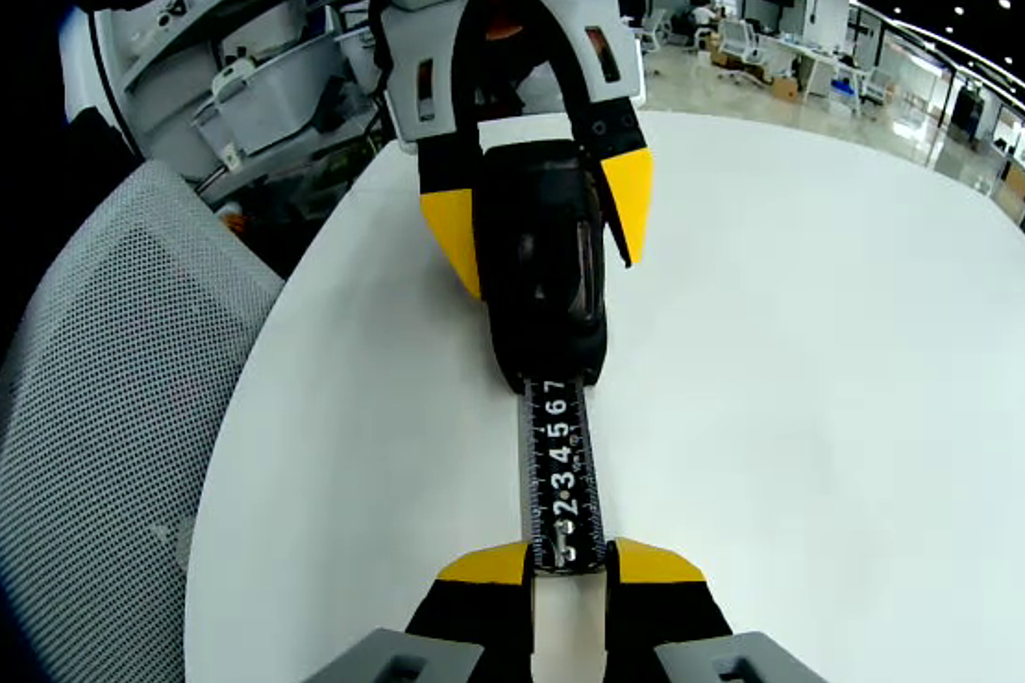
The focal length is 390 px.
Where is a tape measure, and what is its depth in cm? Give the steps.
Location: (561, 478)
Edges: (528, 478), (594, 473)
Apparent span = sqrt((594 - 528)**2 + (478 - 473)**2) = 66 px
Actual span ~ 2.3 cm
Depth = focal length * actual span / apparent span = 390 * 2.3 / 66 = 13.6 cm
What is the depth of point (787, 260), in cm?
21.6
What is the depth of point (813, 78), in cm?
261.8
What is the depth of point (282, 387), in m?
0.17
